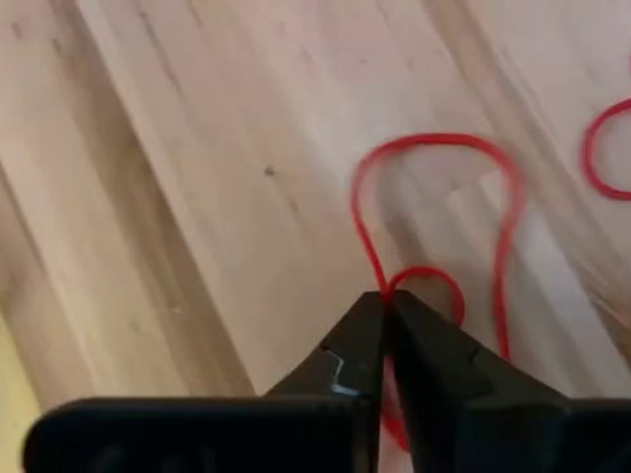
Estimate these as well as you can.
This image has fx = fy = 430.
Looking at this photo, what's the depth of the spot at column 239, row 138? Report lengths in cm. 11.6
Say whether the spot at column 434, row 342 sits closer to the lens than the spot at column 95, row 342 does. Yes
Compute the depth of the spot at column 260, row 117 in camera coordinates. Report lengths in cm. 11.5
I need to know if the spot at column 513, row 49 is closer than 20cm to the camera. Yes
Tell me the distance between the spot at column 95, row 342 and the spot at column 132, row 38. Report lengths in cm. 8.6
